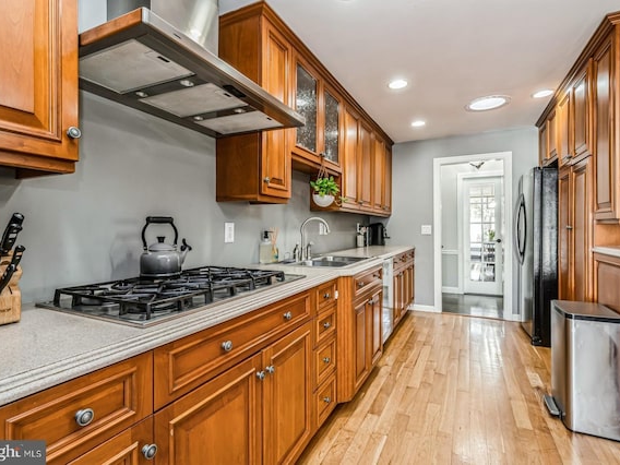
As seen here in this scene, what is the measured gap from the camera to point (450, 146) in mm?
4524

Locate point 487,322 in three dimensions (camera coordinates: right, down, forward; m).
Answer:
(2.19, 1.11, 4.14)

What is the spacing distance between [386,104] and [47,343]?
325cm

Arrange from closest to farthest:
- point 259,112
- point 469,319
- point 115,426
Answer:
1. point 115,426
2. point 259,112
3. point 469,319

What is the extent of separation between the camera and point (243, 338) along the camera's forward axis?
4.04ft

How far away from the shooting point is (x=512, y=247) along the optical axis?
4130 millimetres

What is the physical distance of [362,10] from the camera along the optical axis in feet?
6.20

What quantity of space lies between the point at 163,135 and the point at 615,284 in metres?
2.73

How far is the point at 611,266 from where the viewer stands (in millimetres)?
2068

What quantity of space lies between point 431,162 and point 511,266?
66.4 inches

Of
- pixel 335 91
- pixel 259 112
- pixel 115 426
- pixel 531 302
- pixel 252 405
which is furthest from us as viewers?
pixel 531 302

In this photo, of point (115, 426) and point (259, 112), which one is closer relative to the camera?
point (115, 426)

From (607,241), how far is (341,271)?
190cm

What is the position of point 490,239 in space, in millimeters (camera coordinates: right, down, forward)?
(3122, 124, 5796)

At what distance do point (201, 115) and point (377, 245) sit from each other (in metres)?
3.45

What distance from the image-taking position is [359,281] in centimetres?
229

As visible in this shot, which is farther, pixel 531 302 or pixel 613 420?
pixel 531 302

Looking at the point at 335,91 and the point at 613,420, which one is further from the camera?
the point at 335,91

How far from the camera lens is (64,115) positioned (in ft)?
3.38

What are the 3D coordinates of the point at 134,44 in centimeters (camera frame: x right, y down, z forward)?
(-54, -59, 108)

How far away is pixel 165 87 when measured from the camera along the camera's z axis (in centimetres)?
139

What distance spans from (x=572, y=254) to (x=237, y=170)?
280cm

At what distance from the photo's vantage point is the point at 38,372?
0.67 meters
